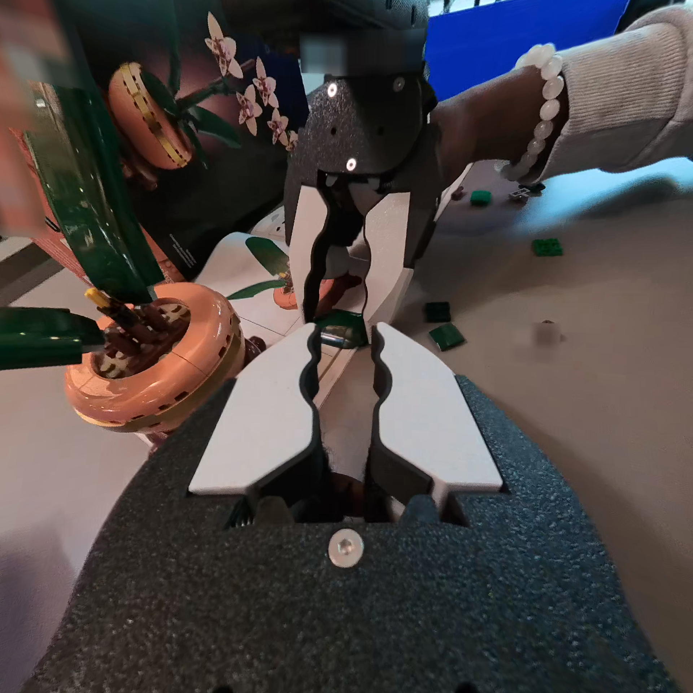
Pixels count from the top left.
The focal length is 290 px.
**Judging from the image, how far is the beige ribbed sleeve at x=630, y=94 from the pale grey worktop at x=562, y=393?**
It's about 18.9 cm.

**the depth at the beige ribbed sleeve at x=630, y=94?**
Close to 17.7 cm.

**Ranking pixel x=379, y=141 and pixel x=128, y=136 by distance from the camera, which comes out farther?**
The farther one is pixel x=128, y=136.

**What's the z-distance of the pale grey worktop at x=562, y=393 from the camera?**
The depth is 15.9 cm.

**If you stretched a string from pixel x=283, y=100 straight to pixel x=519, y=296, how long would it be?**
It comes to 30.3 cm.

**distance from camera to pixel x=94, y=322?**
About 11.9 cm from the camera.

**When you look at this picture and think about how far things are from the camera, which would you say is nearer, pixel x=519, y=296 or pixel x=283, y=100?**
I'd say pixel x=519, y=296.

